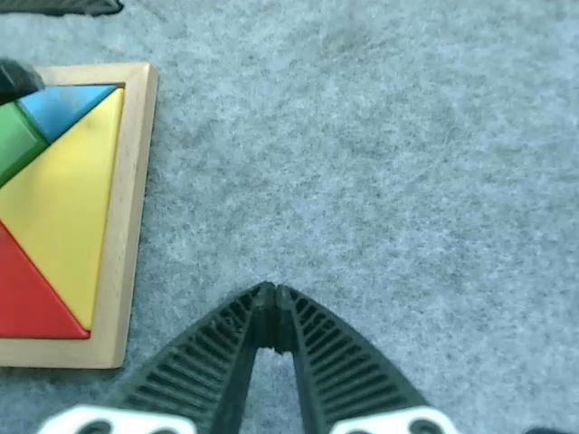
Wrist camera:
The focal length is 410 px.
Question: In terms of distance from the camera, does the point at (148, 265) exceed the point at (328, 355)? Return JSON.
Answer: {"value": true}

Question: How much distance separates the camera from the mid-frame tray at (129, 227) in cm? Return JSON.
Answer: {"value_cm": 15.0}

Question: how far away is the mid-frame tray at (129, 227) from the point at (22, 16)
(in cm) Return JSON.
Answer: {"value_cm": 12.7}

Question: Work out how far the point at (191, 215) is from the camera's viewpoint. (in cm) Return JSON.
Answer: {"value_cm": 15.6}

Question: What is the distance between the camera and the point at (22, 16) in cm? Return JSON.
Answer: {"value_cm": 19.1}

Question: Depth estimate for the point at (361, 302), please. (in cm) Return JSON.
Answer: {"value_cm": 14.2}

Question: The point at (328, 355) from the point at (191, 215), distance in cm? Return JSON.
Answer: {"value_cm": 8.5}

